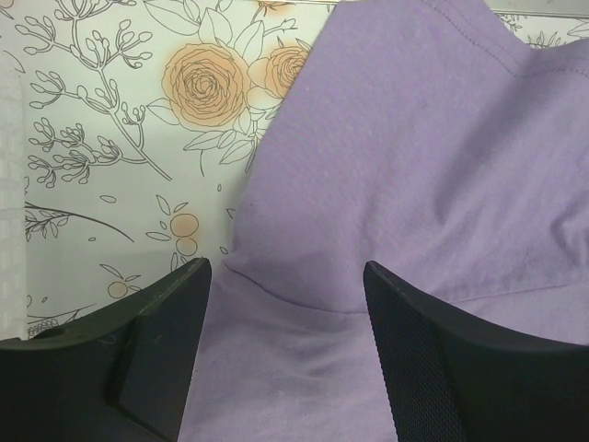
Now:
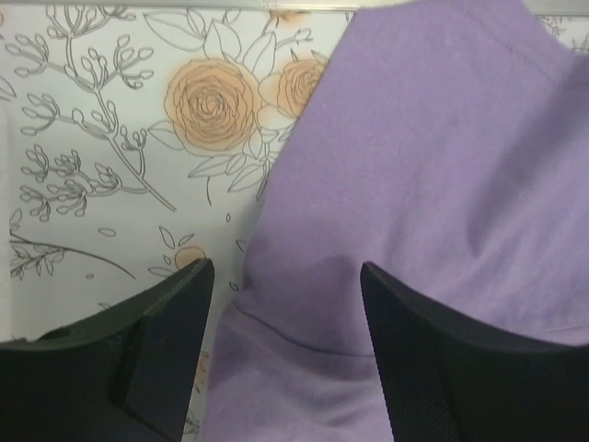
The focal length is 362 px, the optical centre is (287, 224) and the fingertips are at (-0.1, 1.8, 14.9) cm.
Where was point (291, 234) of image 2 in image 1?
[276, 203]
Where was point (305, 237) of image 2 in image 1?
[288, 206]
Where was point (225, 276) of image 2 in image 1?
[217, 240]
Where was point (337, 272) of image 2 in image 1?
[317, 238]
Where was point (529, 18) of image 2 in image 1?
[490, 15]
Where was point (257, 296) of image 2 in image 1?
[244, 256]
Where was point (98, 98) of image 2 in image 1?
[101, 76]
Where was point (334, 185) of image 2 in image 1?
[315, 160]
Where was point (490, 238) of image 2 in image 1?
[455, 210]
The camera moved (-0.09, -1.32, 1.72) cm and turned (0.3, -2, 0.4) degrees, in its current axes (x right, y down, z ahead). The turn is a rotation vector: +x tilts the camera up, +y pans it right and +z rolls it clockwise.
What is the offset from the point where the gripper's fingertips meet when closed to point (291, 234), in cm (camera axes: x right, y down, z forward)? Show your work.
In image 1: (276, 203)
Lens distortion: small
Without the rotation = (276, 203) rotated by (-0.3, 2, -0.4) degrees = (289, 205)
Shift in y = 205 - 234 = -29 px
Pixels from centre = 205 - 224 = -19 px
Depth = (focal length * move down - pixels from centre * move ahead) / shift = (362 * (-1.32) - (-19) * 1.72) / (-29) = (-477.84 - (-32.68)) / (-29) = -445.16 / (-29) = 15.4 cm
Right of the camera = (x - centre x) * depth / focal length = (291 - 287) * 15.4 / 362 = 0.2 cm
Down from the camera = (y - centre y) * depth / focal length = (234 - 224) * 15.4 / 362 = 0.4 cm
Offset = (right, down, depth) - fingertips = (0.2, 0.4, 15.4) - (-0.1, 1.8, 14.9) = (0.3, -1.4, 0.5) cm
Between the fingers? maybe
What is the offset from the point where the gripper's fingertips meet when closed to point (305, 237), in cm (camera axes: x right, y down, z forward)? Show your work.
In image 1: (288, 206)
Lens distortion: small
Without the rotation = (288, 206) rotated by (-0.3, 2, -0.4) degrees = (301, 208)
Shift in y = 208 - 237 = -29 px
Pixels from centre = 208 - 224 = -16 px
Depth = (focal length * move down - pixels from centre * move ahead) / shift = (362 * (-1.32) - (-16) * 1.72) / (-29) = (-477.84 - (-27.52)) / (-29) = -450.32 / (-29) = 15.5 cm
Right of the camera = (x - centre x) * depth / focal length = (305 - 287) * 15.5 / 362 = 0.8 cm
Down from the camera = (y - centre y) * depth / focal length = (237 - 224) * 15.5 / 362 = 0.6 cm
Offset = (right, down, depth) - fingertips = (0.8, 0.6, 15.5) - (-0.1, 1.8, 14.9) = (0.9, -1.2, 0.6) cm
Between the fingers? maybe
